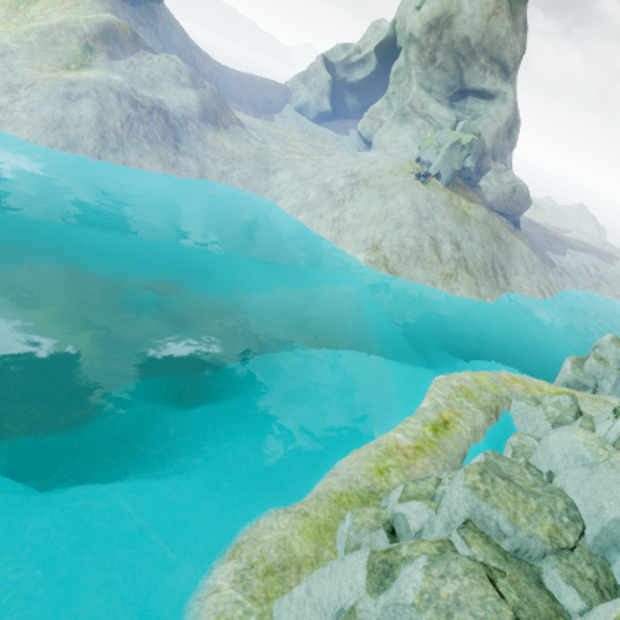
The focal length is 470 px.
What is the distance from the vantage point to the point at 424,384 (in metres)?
24.4

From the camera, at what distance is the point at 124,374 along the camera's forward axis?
87.1ft

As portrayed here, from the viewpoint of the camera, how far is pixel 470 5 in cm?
4626

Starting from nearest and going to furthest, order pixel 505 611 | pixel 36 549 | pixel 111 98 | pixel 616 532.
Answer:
pixel 505 611, pixel 616 532, pixel 36 549, pixel 111 98

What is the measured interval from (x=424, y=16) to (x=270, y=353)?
133 ft

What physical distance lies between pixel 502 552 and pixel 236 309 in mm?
24653

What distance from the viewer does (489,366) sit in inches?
1112

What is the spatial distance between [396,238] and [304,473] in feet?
81.2

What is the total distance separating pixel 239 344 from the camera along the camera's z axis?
1191 inches

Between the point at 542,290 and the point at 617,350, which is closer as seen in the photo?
the point at 617,350

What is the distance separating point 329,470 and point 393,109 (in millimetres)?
45311

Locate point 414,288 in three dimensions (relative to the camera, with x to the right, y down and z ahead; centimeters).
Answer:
(830, -165, 3637)

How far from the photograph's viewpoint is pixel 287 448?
18.1 meters

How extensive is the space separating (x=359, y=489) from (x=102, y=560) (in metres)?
7.55

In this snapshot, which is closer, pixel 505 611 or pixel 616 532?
pixel 505 611

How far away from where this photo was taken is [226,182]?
42.1 meters

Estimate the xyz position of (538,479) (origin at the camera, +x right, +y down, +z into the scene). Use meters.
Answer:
(6.26, 4.63, 12.14)

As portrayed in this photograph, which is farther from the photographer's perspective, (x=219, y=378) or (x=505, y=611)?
(x=219, y=378)

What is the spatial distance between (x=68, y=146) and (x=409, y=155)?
1073 inches

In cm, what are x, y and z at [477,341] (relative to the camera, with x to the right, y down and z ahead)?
(1374, 260, 3700)

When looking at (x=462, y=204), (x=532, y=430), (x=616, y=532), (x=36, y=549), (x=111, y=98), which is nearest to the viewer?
(x=616, y=532)

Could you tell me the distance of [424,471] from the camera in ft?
56.7

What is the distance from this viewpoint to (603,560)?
10405mm
